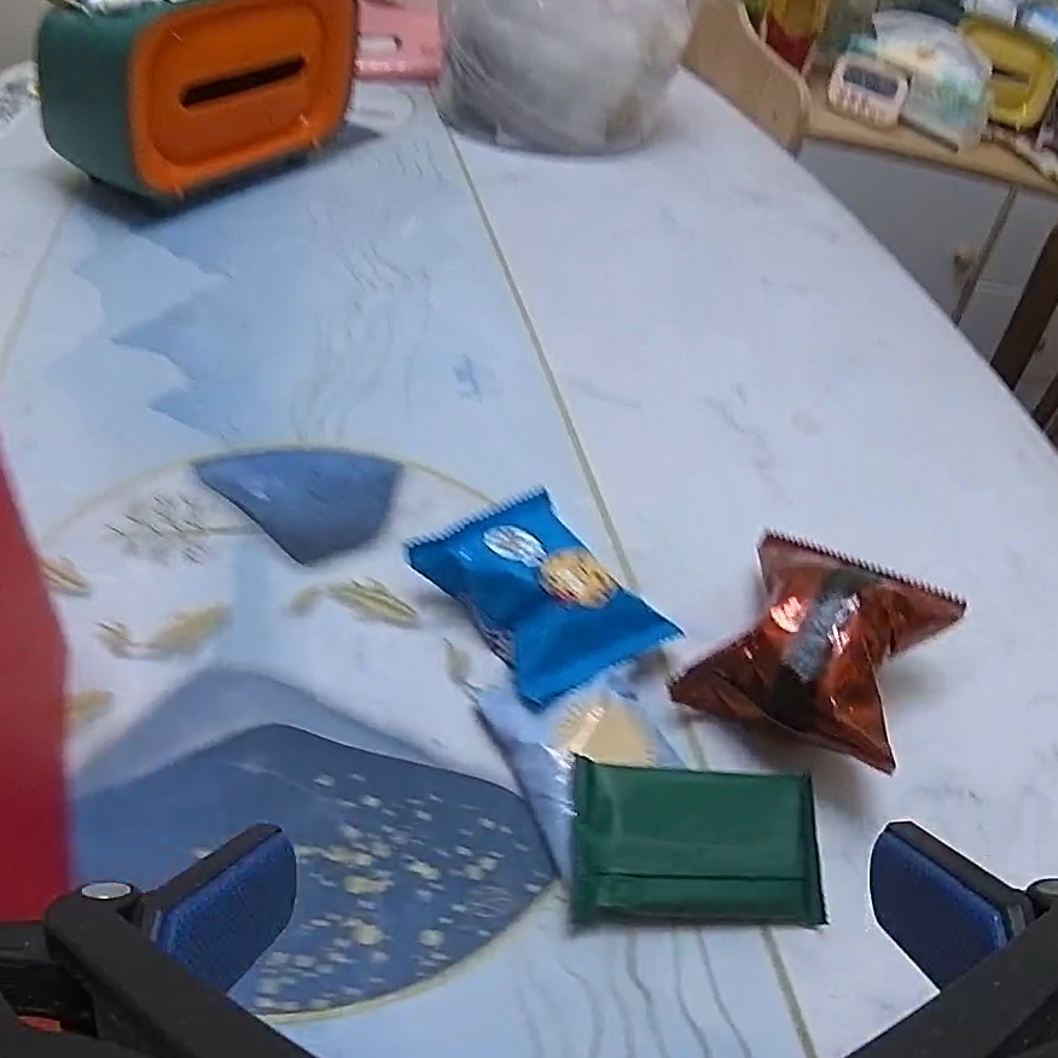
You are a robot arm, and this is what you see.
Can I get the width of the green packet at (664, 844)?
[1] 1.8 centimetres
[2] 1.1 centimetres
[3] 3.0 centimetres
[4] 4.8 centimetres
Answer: 4
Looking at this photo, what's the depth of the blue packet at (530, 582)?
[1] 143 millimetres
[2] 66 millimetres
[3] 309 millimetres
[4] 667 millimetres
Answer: 3
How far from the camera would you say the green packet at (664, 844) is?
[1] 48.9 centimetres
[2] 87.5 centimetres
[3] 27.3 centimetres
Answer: 3
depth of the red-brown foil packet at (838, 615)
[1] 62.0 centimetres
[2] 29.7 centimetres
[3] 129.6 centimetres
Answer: 2
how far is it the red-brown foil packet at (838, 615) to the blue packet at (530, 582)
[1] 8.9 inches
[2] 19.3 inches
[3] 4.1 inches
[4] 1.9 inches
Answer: 3
